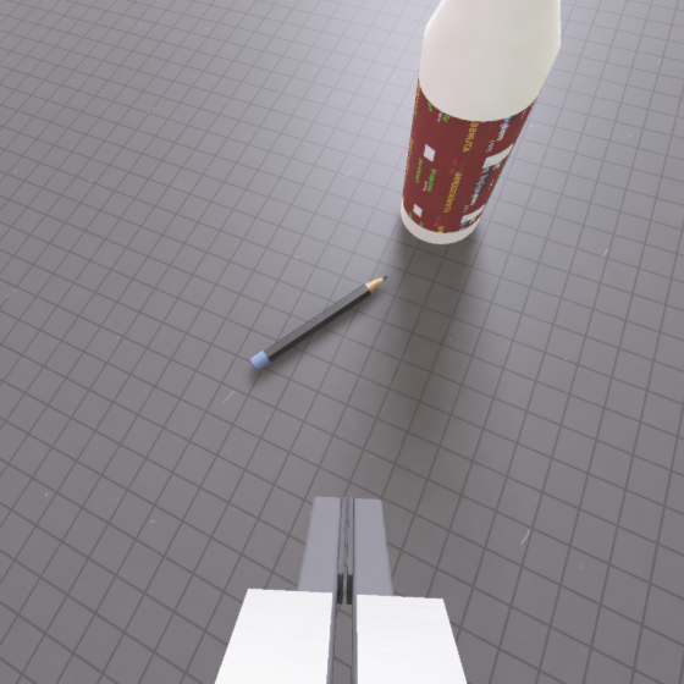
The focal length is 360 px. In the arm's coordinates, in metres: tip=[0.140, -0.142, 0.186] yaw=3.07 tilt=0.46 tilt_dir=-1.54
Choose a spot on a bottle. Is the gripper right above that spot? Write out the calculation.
Bottle: pixel (473, 106)
Spot straight below the gripper: (356, 484)
Gap right in the picture ≈ 0.055 m
Gap up in the picture ≈ 0.184 m
Picture right, in the arm's axes = (cos(yaw), sin(yaw)) = (cos(3.07), sin(3.07)) = (-0.997, 0.072)
Picture up, in the arm's axes = (-sin(yaw), cos(yaw)) = (-0.072, -0.997)
Move = gap right × picture right + gap up × picture up = 0.055 × (-0.997, 0.072) + 0.184 × (-0.072, -0.997) = (-0.068, -0.179) m
Goal = tip + move = (0.140, -0.142) + (-0.068, -0.179) = (0.072, -0.321) m
Length of the move = √((-0.068)² + (-0.179)²) = 0.191 m
Lined up (within 0.02 m)? 0.191 ≥ 0.02, so no
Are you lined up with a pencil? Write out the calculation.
Pencil: pixel (314, 324)
Spot straight below the gripper: (356, 484)
Gap right in the picture ≈ -0.034 m
Gap up in the picture ≈ 0.110 m
Picture right, in the arm's axes = (cos(yaw), sin(yaw)) = (cos(3.07), sin(3.07)) = (-0.997, 0.072)
Picture up, in the arm's axes = (-sin(yaw), cos(yaw)) = (-0.072, -0.997)
Move = gap right × picture right + gap up × picture up = -0.034 × (-0.997, 0.072) + 0.110 × (-0.072, -0.997) = (0.026, -0.112) m
Goal = tip + move = (0.140, -0.142) + (0.026, -0.112) = (0.166, -0.254) m
Length of the move = √(0.026² + (-0.112)²) = 0.115 m
Lined up (within 0.02 m)? 0.115 ≥ 0.02, so no
